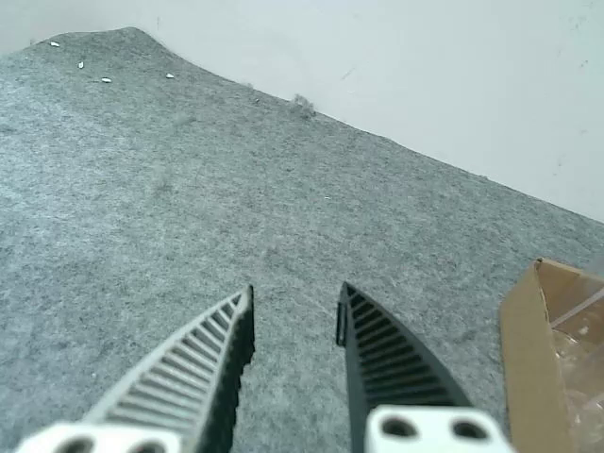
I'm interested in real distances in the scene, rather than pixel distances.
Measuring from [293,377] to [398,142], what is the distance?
314mm

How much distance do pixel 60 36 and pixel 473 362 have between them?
534 millimetres

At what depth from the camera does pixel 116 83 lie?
443 millimetres

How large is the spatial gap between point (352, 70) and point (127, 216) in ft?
0.91

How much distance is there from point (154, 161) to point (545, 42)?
34.9 cm

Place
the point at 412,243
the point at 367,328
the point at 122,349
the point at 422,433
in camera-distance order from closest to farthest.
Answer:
the point at 422,433, the point at 367,328, the point at 122,349, the point at 412,243

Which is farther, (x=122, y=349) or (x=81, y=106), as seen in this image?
(x=81, y=106)

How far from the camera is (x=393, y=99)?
0.44m

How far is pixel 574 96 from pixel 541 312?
0.24 meters

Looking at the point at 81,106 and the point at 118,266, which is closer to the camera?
the point at 118,266

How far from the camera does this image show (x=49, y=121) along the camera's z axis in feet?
1.21

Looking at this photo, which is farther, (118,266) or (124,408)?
(118,266)

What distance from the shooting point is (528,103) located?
39.6 centimetres

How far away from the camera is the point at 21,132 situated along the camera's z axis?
35.0 cm

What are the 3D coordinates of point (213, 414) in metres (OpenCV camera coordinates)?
(-0.017, 0.036, 0.084)

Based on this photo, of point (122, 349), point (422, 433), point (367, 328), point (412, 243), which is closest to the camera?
point (422, 433)

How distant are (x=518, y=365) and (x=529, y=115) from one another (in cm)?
25.9

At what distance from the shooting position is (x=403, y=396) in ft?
0.27

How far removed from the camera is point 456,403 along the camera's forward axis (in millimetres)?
79

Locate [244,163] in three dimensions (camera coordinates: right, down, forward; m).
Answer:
(-0.049, -0.059, 0.380)

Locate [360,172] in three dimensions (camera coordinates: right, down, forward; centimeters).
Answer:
(5.8, -5.5, 40.6)

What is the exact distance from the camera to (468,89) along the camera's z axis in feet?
1.34

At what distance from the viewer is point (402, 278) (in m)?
0.31
